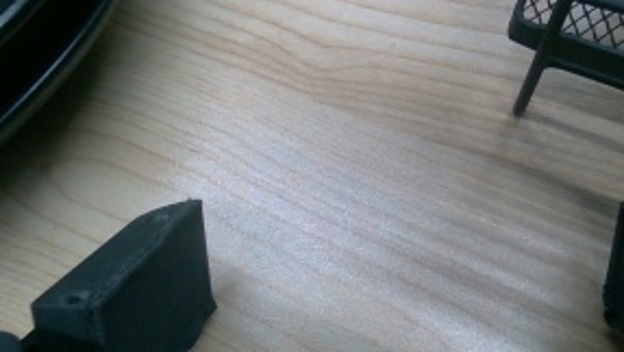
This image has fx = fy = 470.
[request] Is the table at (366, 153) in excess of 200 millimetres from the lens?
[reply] No
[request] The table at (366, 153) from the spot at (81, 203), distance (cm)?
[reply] 6.8 centimetres
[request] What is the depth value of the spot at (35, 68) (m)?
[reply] 0.101 metres
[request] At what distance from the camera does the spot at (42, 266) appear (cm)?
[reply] 11.0 centimetres
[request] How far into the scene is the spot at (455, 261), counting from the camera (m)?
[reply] 0.099 metres
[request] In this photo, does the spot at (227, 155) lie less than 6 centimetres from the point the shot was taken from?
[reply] No
